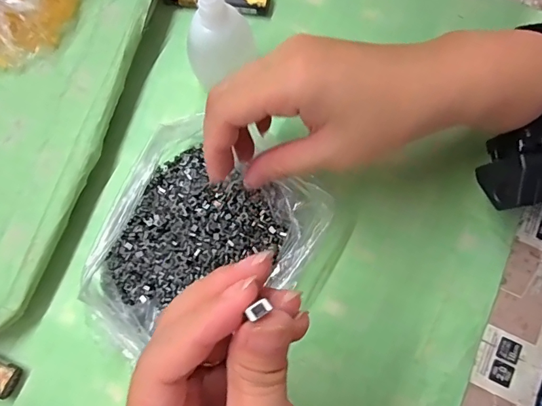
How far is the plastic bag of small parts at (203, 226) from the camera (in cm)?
26.0
